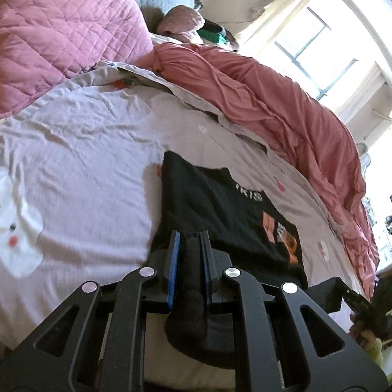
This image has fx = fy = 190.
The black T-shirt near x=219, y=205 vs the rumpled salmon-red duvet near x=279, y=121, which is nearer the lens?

the black T-shirt

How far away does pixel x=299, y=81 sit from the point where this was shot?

265.0 centimetres

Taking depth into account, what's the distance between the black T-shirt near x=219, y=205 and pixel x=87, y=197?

20.4 centimetres

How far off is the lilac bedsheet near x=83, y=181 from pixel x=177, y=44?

73.2 centimetres

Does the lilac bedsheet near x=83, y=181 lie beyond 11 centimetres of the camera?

yes

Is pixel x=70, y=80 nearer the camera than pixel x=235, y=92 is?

yes

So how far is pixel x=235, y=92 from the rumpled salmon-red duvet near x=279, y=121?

21.5 centimetres

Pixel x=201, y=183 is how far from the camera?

31.7 centimetres

